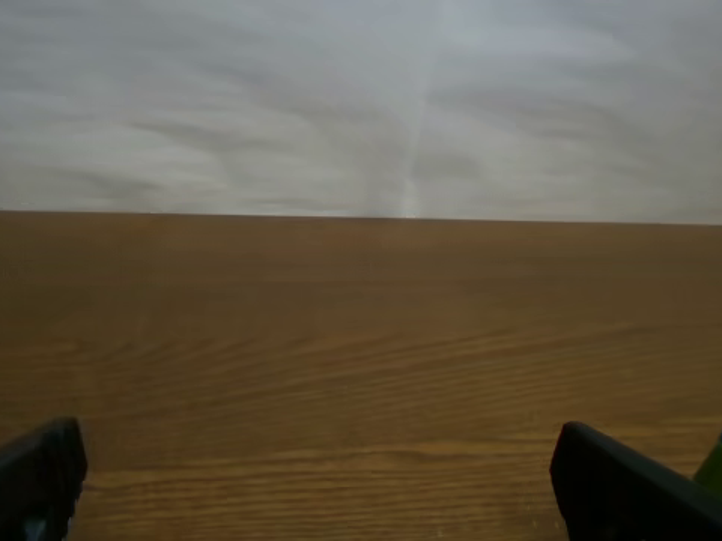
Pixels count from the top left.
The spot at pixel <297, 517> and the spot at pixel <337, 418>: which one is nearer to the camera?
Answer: spot at pixel <297, 517>
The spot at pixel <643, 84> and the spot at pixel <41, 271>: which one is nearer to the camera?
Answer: spot at pixel <41, 271>
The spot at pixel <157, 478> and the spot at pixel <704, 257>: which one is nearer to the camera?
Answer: spot at pixel <157, 478>
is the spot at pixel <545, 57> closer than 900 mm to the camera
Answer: yes
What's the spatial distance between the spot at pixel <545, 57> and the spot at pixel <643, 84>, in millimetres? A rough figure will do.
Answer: 156
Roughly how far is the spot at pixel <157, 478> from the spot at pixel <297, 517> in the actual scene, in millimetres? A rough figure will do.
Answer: 86
